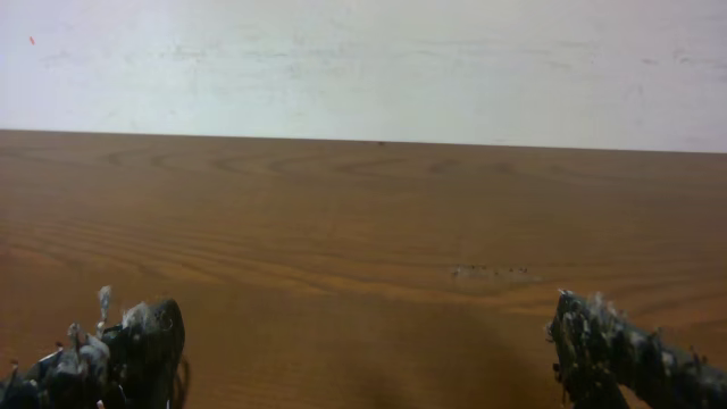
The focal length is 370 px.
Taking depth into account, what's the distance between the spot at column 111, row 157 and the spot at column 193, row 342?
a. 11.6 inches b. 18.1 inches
b. 18.1 inches
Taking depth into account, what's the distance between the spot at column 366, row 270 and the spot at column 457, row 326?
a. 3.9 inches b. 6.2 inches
a. 3.9 inches
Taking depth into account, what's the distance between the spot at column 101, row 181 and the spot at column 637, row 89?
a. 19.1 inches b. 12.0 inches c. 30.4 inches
c. 30.4 inches
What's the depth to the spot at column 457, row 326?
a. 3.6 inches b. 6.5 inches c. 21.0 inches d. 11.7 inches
d. 11.7 inches
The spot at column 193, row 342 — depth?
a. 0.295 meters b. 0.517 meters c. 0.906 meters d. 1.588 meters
a. 0.295 meters
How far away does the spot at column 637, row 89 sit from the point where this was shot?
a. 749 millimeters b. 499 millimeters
b. 499 millimeters
